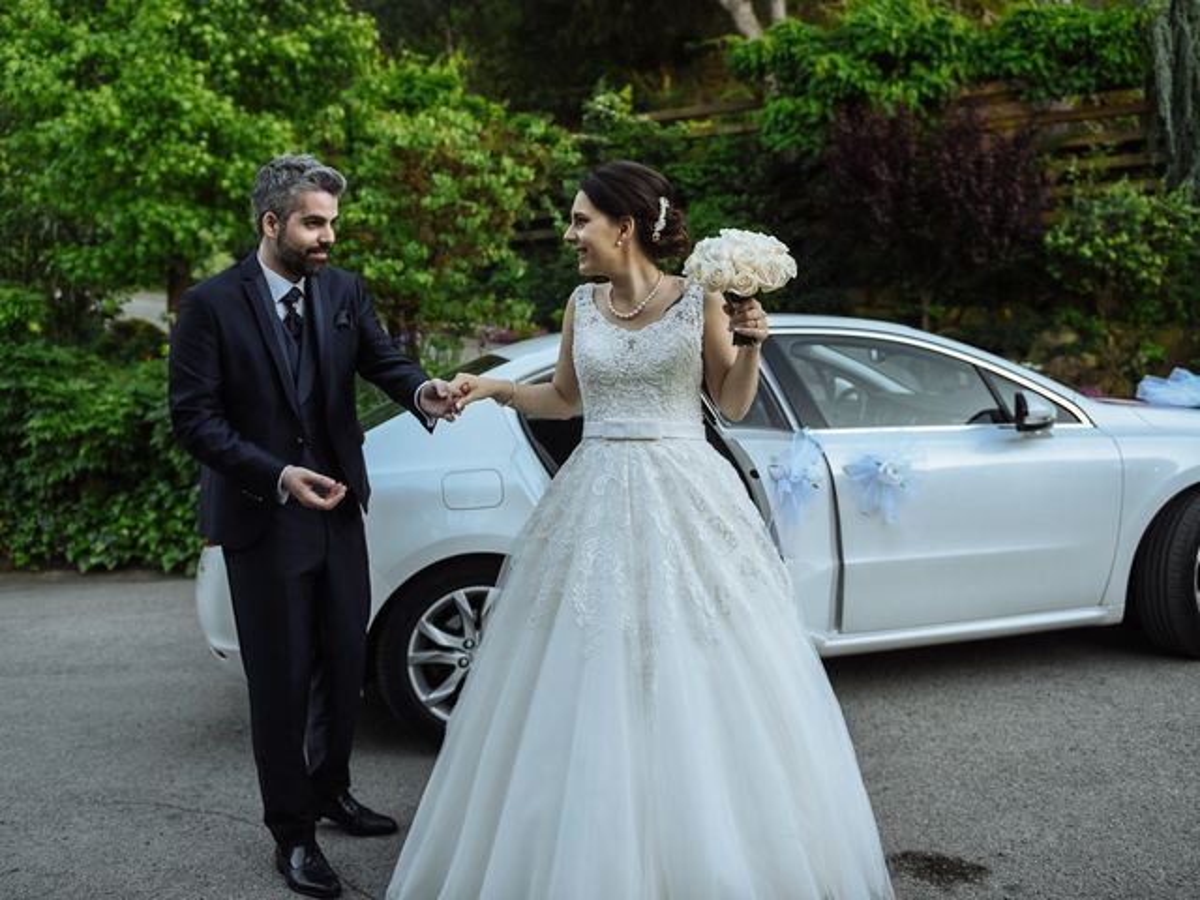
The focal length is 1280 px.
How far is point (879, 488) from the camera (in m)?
4.922
